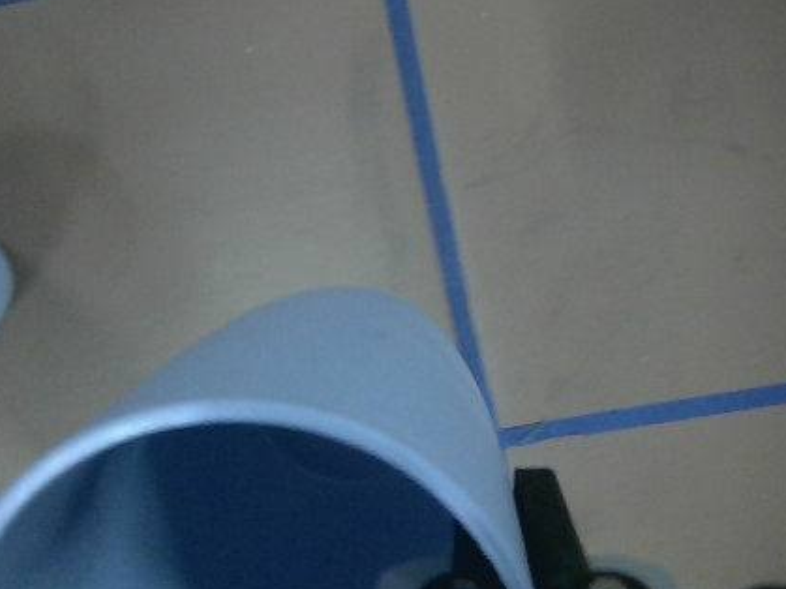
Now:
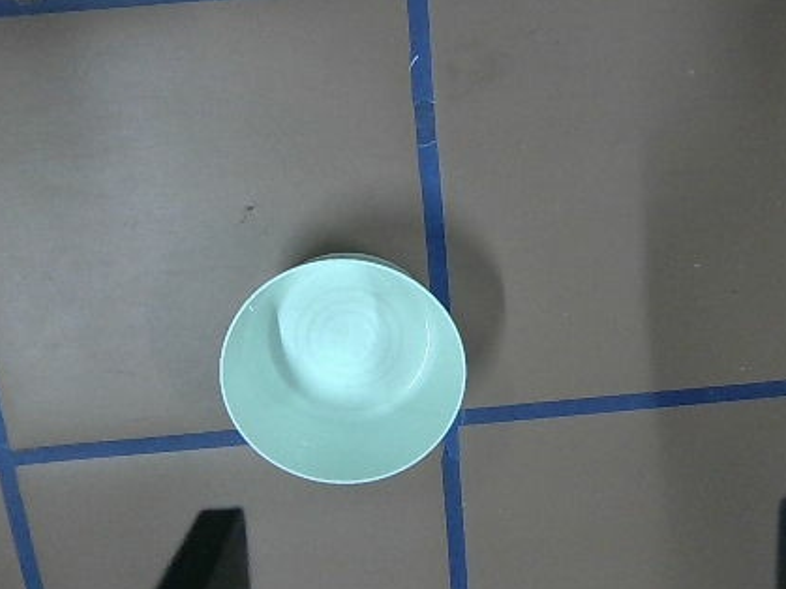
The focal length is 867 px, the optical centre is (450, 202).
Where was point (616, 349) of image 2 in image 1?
out of view
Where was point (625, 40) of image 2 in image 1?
[719, 490]
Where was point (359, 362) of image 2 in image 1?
out of view
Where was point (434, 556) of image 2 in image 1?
out of view
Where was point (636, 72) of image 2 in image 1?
[735, 520]
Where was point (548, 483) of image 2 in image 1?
out of view
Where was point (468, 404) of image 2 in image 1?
out of view
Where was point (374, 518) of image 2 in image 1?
out of view
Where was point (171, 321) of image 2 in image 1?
out of view
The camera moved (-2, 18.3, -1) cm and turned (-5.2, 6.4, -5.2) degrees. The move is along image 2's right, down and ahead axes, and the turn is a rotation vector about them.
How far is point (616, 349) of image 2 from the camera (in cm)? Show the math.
Match in image 1: out of view, so can't triangulate
Estimated depth ≈ 47.0 cm
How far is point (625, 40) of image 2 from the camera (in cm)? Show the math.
Match in image 1: (719, 490)
Lens distortion: small
Corrected for the turn = (719, 490) rotated by (5.2, -6.4, 5.2) degrees = (588, 416)
Shift in y = 416 - 40 = 376 px
Pixels from centre = 416 - 202 = 214 px
Depth = (focal length × move down - pixels from centre × move ahead) / shift = (867 × 18.3 - 214 × (-1)) / 376 = (15866.1 - (-214)) / 376 = 16080.1 / 376 = 42.8 cm
